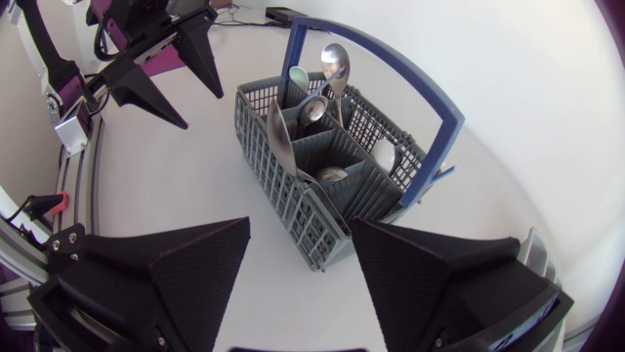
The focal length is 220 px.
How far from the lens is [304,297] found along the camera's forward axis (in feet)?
0.712

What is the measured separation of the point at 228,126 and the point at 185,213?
0.589 feet

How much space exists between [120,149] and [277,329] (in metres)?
0.385

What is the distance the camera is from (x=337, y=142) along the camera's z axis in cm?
24.3

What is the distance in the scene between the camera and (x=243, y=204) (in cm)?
28.4

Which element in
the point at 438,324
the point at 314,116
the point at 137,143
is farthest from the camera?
the point at 137,143

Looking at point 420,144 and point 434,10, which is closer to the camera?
point 420,144

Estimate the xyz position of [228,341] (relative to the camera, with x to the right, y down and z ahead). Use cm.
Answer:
(-7.9, 18.6, 16.8)

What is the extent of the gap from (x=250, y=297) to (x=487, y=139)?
722 mm

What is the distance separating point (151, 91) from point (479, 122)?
0.761 m

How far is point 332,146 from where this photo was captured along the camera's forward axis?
0.251 meters

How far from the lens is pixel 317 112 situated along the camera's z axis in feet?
0.813

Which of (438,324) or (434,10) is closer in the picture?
(438,324)

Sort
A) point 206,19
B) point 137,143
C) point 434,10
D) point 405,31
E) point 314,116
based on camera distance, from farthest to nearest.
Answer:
point 405,31, point 434,10, point 137,143, point 314,116, point 206,19

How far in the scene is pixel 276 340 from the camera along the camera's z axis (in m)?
0.179

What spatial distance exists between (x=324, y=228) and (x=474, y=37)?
2.245 ft

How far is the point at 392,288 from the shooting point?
0.230 feet

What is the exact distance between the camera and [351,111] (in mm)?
294

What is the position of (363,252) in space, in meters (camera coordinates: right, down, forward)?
(0.028, 0.042, 0.097)

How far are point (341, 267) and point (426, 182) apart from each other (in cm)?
15.5

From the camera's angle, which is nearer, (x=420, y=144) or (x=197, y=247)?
(x=197, y=247)

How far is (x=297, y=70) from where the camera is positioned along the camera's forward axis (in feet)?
0.889

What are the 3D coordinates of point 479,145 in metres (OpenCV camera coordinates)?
(0.515, -0.057, 0.503)
